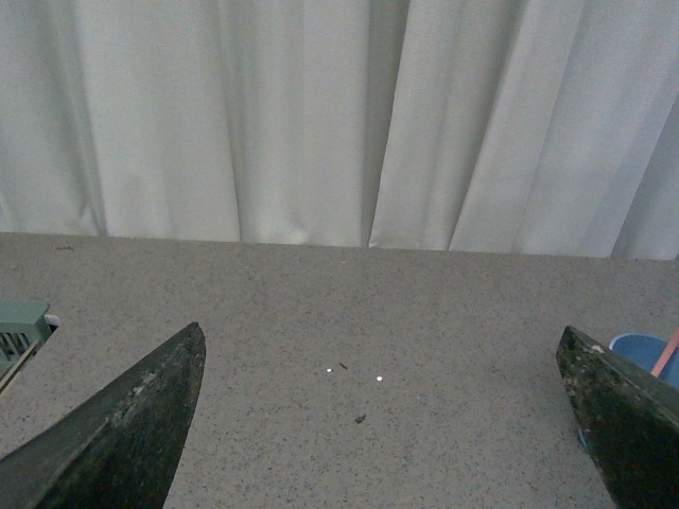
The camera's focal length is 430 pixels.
<question>Give the horizontal offset in the image from the fingertips to the chopstick at [666, 354]. [mm] Tell me briefly.</question>
<answer>Around 269 mm to the right.</answer>
<question>The chopstick at [666, 354] relative to the end effector axis, up/down, as seen from the wrist camera (mm)? Answer in a sentence.</question>
<answer>Jog 181 mm down.</answer>
<question>How far in front of the end effector tip, along its axis, is the chopstick at [666, 354] (mm)? Tell me briefly.</question>
<answer>Approximately 190 mm.</answer>
